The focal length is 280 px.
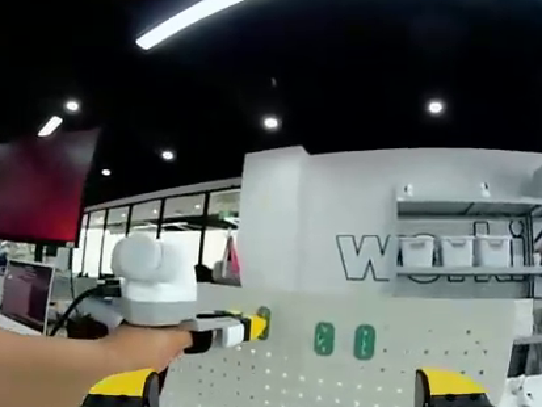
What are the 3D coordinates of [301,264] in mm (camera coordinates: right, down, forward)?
(308, 623, 2779)

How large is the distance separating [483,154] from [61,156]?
3.350 m

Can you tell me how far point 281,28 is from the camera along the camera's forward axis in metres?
2.095

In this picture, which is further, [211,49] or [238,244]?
[238,244]

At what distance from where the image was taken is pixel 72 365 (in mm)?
133

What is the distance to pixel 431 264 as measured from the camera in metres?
1.846

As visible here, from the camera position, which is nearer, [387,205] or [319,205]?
[387,205]

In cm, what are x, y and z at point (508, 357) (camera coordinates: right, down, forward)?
(28.1, 16.9, 19.7)

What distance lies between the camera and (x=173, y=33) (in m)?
1.462

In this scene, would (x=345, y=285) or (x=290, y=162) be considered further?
(x=290, y=162)

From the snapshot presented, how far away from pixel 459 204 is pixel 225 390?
2.283 meters

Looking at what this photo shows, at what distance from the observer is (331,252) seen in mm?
2776

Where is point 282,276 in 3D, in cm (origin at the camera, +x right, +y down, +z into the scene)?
(11.5, 71.7, 267.0)

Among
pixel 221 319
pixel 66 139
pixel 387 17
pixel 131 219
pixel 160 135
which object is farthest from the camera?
pixel 131 219

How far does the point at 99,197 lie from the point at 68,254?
1511mm

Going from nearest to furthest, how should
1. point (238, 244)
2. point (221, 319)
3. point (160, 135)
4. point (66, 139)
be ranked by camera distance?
point (221, 319) → point (66, 139) → point (238, 244) → point (160, 135)

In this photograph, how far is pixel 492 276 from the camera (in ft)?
6.397

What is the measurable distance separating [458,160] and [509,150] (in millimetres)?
718

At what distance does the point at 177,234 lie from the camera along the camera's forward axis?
4432 millimetres

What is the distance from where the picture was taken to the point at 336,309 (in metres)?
0.316

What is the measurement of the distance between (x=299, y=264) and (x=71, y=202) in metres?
2.376

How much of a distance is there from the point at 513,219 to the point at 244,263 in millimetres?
2882

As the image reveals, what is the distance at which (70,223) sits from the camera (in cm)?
61.4
